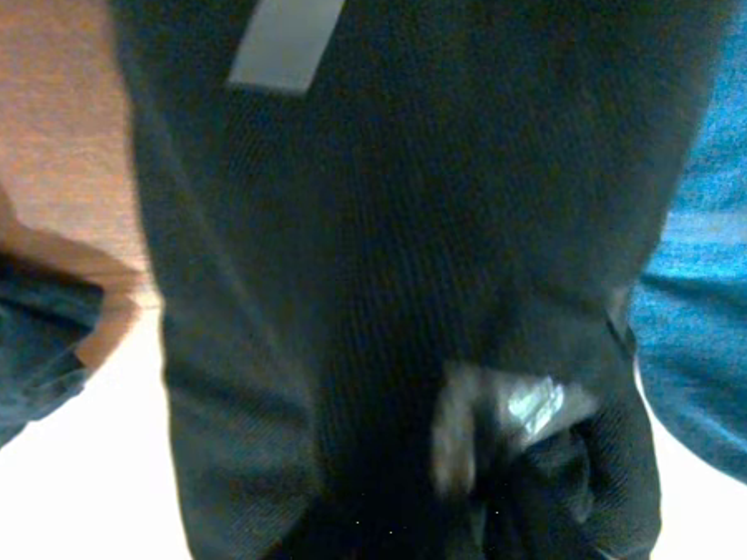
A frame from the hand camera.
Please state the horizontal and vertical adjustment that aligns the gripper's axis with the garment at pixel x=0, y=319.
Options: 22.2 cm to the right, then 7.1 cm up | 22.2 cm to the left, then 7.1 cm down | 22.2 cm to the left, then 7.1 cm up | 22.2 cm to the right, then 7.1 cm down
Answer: 22.2 cm to the left, then 7.1 cm down
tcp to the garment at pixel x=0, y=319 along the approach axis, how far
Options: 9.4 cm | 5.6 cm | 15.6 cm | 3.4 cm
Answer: 15.6 cm
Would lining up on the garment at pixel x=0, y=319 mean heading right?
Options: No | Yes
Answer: No
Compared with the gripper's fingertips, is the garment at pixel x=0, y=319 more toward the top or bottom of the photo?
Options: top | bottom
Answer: top
